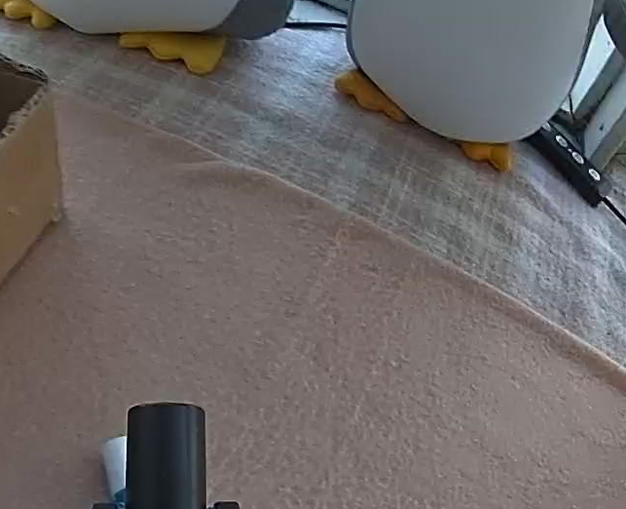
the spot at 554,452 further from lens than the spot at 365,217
No.
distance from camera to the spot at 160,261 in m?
0.227 metres.
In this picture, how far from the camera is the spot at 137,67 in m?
0.300 metres.
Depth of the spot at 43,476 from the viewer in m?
0.166 metres.
